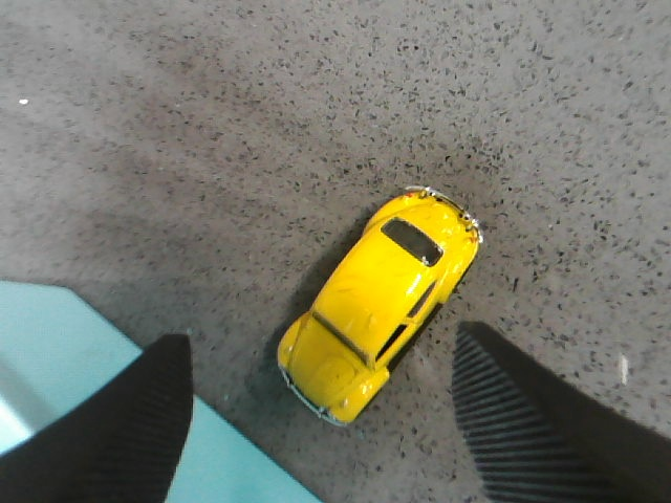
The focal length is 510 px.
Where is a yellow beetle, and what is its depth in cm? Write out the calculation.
Pixel: (417, 245)
Edge pixels: (303, 400), (452, 202)
Size in the image = sqrt((452 - 303)**2 + (400 - 202)**2) = 248 px
Physical size ~ 10.7 cm
Distance = focal length * physical size / size in the image = 510 * 10.7 / 248 = 22.0 cm
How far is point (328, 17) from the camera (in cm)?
27.1
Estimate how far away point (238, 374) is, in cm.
26.8
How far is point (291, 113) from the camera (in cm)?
27.3
